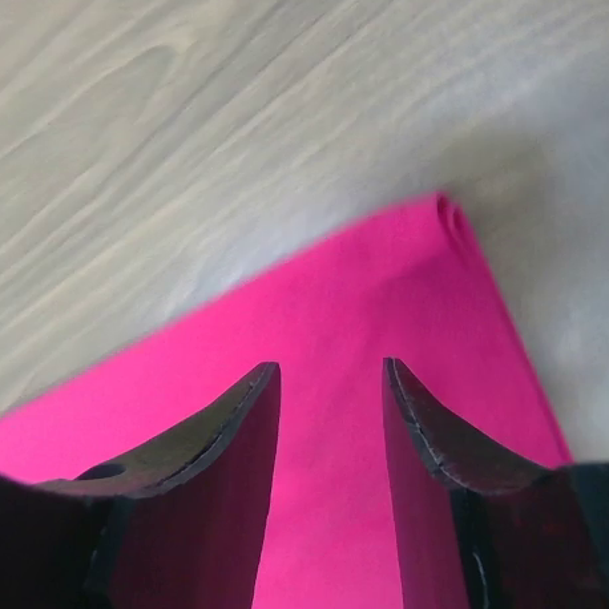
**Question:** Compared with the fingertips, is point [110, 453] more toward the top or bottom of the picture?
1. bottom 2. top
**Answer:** 1

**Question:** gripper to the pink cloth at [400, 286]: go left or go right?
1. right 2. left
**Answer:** 1

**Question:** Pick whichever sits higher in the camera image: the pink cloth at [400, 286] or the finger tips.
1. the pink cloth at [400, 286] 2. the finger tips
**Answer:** 1

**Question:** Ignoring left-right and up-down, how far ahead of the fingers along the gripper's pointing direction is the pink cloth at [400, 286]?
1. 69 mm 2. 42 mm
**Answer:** 2

